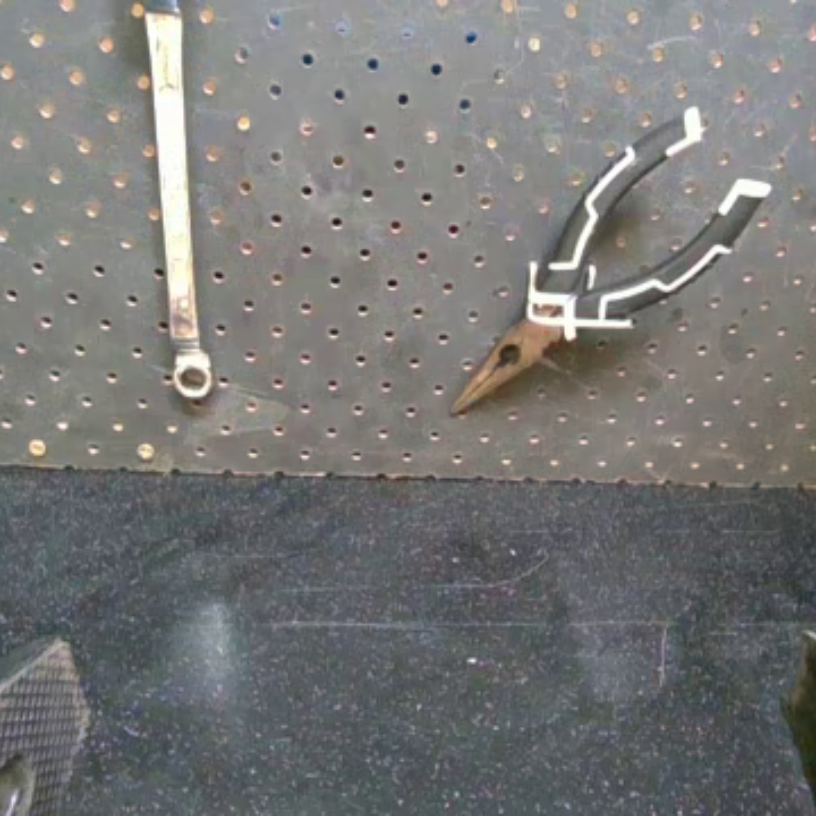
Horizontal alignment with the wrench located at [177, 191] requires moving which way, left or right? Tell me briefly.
Left for the wrench located at [177, 191].
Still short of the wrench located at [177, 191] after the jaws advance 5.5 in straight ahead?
Yep
